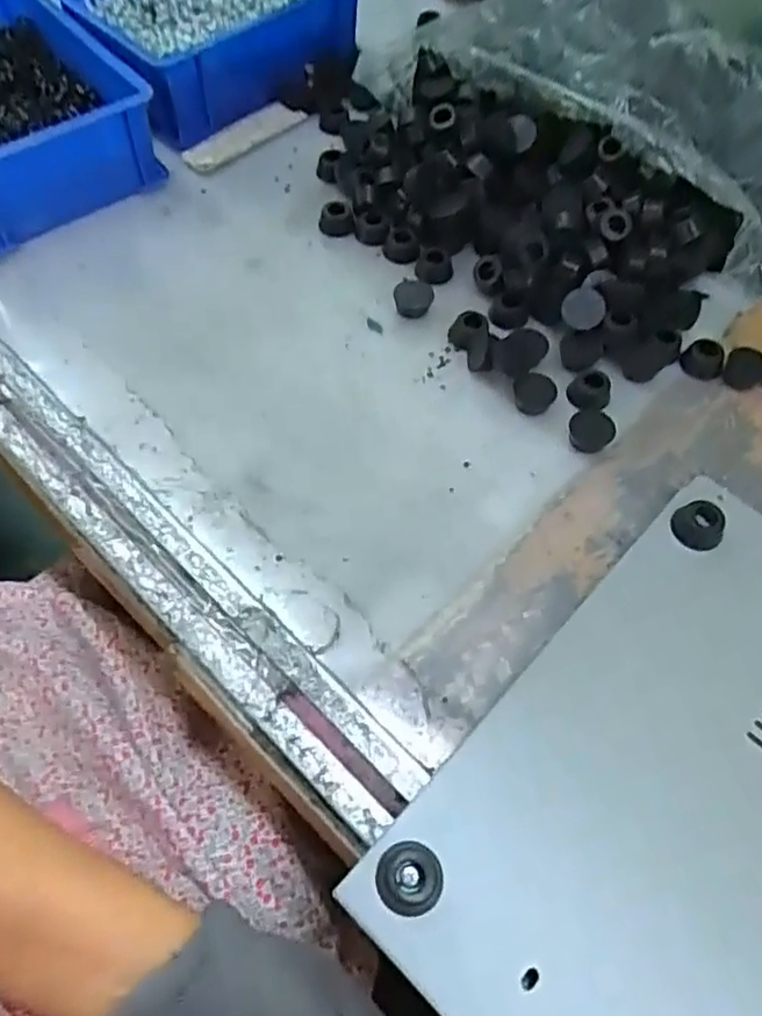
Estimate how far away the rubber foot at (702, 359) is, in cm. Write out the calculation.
Edges: (679, 359), (724, 359)
Physical size ≈ 2.7 cm
Size in the image = 724 − 679 = 45 px
Focal length ≈ 710 px
Distance from the camera = focal length × physical size ÷ size in the image = 710 × 2.7 ÷ 45 = 42.6 cm
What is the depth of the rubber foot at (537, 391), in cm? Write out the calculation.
Edges: (513, 393), (557, 393)
Physical size ≈ 2.6 cm
Size in the image = 557 − 513 = 44 px
Distance from the camera = focal length × physical size ÷ size in the image = 710 × 2.6 ÷ 44 = 42.0 cm
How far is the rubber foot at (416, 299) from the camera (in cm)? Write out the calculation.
Edges: (393, 297), (434, 297)
Physical size ≈ 2.6 cm
Size in the image = 434 − 393 = 41 px
Distance from the camera = focal length × physical size ÷ size in the image = 710 × 2.6 ÷ 41 = 45.0 cm
